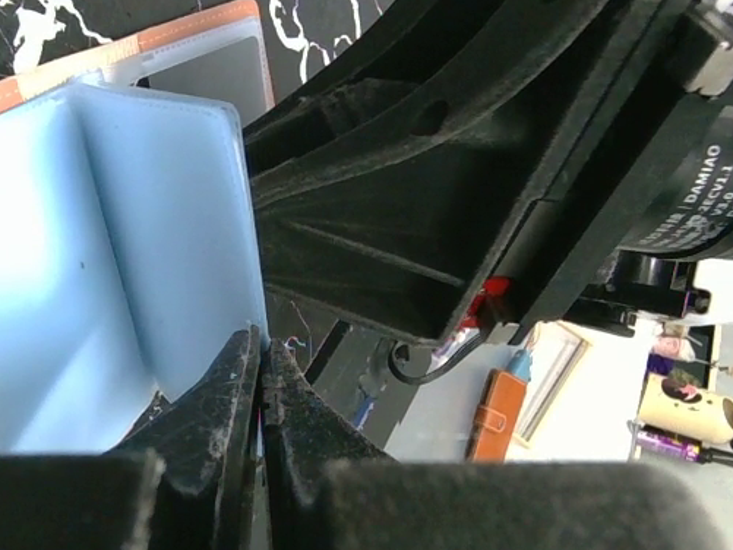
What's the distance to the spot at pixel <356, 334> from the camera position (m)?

0.353 m.

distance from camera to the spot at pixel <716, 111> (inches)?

5.0 in.

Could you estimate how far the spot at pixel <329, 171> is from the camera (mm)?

144 mm.

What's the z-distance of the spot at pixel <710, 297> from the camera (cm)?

37.7 cm.

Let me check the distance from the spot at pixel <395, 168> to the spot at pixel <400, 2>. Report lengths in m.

0.049 m.

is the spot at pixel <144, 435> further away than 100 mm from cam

No.

